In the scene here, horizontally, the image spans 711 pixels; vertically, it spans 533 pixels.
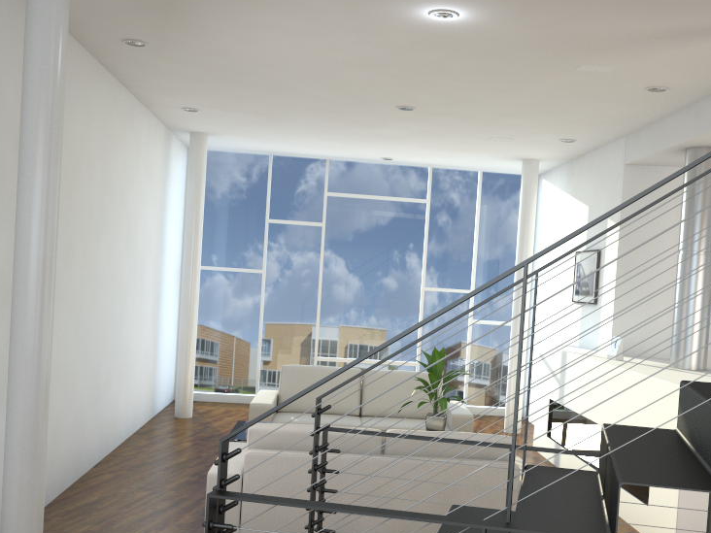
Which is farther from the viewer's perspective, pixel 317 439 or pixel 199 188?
pixel 199 188

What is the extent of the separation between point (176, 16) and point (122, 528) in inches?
94.9

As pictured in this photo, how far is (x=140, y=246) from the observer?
6434 millimetres

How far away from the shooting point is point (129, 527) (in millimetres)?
4157

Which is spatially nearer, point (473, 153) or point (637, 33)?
point (637, 33)

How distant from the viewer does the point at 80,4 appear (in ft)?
13.0

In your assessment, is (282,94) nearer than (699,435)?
No

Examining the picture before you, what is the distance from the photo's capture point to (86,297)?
5052 mm

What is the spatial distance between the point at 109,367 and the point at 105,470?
698 mm

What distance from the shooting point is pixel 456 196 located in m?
8.50

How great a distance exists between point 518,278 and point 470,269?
107cm

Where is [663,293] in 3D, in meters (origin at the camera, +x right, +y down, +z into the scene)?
(2.18, 0.19, 5.97)

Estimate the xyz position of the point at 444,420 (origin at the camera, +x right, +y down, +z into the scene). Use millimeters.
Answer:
(553, 960, 5291)

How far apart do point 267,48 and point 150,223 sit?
8.75ft

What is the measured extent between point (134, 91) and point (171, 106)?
1.47 ft

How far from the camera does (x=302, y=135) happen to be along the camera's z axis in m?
7.11

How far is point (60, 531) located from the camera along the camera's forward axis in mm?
4046

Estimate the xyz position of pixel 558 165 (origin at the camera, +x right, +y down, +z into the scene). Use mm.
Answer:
(1825, -909, 7719)

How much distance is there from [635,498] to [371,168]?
4686mm

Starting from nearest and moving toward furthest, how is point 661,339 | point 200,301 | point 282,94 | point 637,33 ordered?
point 637,33
point 282,94
point 661,339
point 200,301

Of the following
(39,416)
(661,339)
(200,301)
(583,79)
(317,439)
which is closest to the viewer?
(317,439)

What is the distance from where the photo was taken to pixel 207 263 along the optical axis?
839 centimetres

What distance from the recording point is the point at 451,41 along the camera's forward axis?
160 inches
